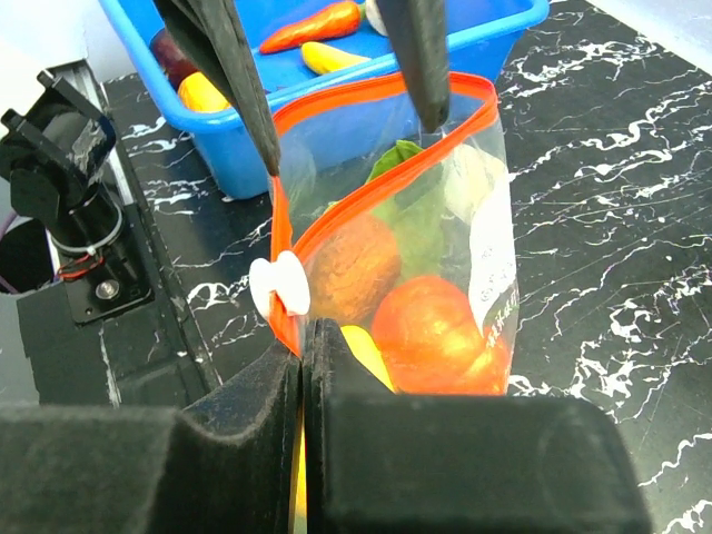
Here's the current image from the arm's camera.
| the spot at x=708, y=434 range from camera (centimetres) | 36.2 |
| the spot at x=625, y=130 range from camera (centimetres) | 56.4 |
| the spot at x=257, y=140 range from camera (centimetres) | 12.7 |
